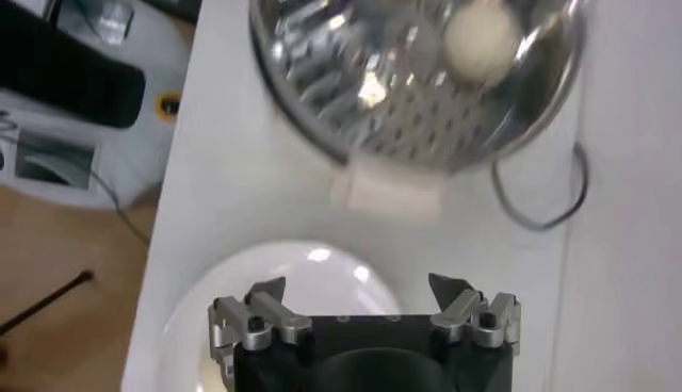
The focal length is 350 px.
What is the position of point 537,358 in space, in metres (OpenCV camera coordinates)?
(0.288, 0.233, 0.519)

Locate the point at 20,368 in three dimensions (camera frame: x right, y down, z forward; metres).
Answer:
(-0.949, 0.486, 1.025)

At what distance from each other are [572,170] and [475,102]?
0.968ft

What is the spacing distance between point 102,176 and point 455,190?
864mm

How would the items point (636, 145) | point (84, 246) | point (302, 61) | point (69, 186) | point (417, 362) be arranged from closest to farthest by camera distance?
point (417, 362) → point (302, 61) → point (636, 145) → point (69, 186) → point (84, 246)

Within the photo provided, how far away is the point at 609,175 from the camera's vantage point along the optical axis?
54.6 cm

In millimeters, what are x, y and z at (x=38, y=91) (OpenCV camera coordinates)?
(-624, -227, 711)

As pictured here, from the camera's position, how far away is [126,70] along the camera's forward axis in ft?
2.86

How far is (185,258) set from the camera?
1.444ft

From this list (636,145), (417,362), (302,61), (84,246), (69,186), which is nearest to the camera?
(417,362)

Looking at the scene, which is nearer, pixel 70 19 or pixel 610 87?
pixel 610 87

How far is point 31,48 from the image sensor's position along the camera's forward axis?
67.0 centimetres

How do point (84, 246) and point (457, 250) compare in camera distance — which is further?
point (84, 246)

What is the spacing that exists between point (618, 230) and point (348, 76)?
19.76 inches

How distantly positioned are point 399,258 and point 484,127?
21.4 cm

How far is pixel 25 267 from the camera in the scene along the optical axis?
104.0 centimetres

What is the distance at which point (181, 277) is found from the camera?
438 millimetres

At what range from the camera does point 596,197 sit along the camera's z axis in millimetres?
539

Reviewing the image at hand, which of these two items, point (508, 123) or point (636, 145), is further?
point (636, 145)

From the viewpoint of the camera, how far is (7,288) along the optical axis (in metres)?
1.03

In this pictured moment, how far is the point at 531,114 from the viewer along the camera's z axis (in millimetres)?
314

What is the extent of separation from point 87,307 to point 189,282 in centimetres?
88.3

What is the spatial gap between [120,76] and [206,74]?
0.56 meters
